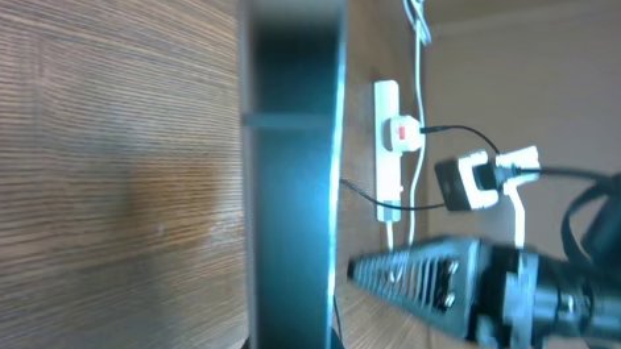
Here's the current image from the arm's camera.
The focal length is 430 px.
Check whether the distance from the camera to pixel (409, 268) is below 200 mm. No.
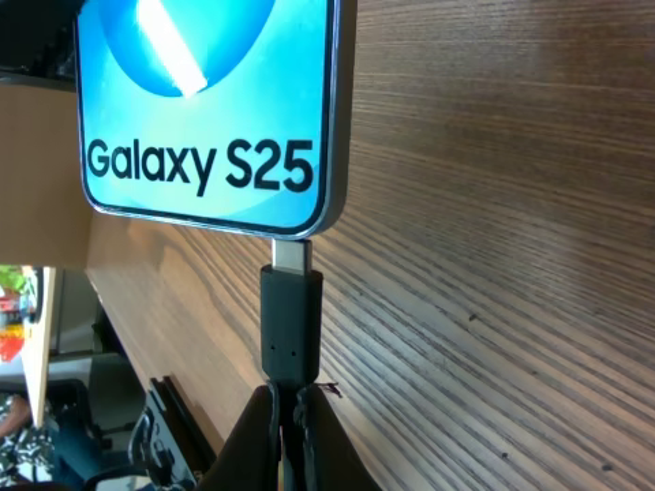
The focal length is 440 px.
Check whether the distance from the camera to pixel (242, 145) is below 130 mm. Yes.
